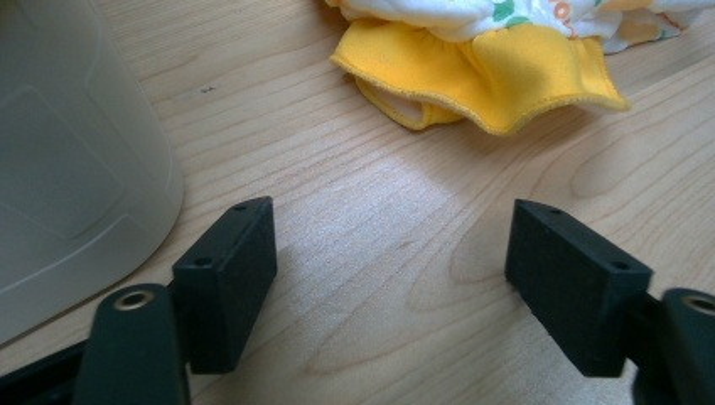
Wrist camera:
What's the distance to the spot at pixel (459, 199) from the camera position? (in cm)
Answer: 11.7 cm.
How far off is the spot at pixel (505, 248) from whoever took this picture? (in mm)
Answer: 109 mm.
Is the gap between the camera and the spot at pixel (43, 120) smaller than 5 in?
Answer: Yes.
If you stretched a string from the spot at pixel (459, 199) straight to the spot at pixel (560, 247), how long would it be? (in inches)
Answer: 1.8 in.
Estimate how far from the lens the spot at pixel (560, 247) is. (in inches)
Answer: 2.8 in.
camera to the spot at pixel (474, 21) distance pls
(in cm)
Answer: 11.2 cm.
